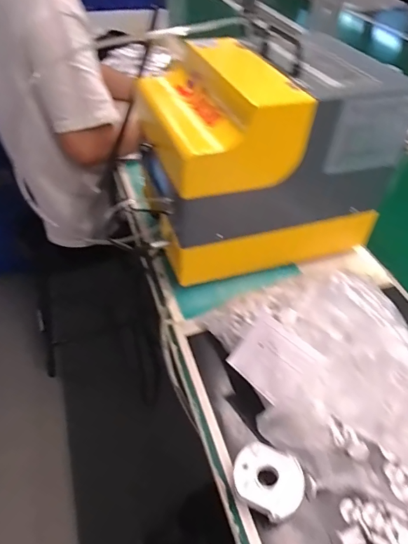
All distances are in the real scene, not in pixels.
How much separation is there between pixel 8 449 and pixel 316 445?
1.22 m

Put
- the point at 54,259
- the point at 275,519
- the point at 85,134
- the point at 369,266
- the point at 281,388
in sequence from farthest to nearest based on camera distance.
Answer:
the point at 54,259 > the point at 85,134 > the point at 369,266 > the point at 281,388 > the point at 275,519

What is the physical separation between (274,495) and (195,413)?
136 millimetres

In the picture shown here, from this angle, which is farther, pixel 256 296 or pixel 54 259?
pixel 54 259

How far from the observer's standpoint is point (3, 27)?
29.55 inches

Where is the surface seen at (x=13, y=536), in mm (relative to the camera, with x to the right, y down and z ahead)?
(-596, 828, 1288)

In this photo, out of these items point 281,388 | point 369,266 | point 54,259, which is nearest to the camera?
point 281,388

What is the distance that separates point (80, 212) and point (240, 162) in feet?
2.08

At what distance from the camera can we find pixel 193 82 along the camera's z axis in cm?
59.1

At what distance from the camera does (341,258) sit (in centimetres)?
69.6

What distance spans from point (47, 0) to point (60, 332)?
0.89 m

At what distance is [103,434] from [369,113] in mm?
1265

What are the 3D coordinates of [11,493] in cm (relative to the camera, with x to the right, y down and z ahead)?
(-60.8, 70.1, 130.0)

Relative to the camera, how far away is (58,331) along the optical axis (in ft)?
4.19

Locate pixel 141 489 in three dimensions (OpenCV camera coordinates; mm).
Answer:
(-202, 708, 1338)

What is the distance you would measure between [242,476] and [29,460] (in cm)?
115.0

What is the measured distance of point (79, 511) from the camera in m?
1.33

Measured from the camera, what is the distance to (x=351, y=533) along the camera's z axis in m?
0.41

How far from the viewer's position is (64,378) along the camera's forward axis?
1339mm

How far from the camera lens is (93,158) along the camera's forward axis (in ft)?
2.83

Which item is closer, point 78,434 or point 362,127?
point 362,127

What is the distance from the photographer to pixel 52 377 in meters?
1.34

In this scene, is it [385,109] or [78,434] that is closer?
[385,109]
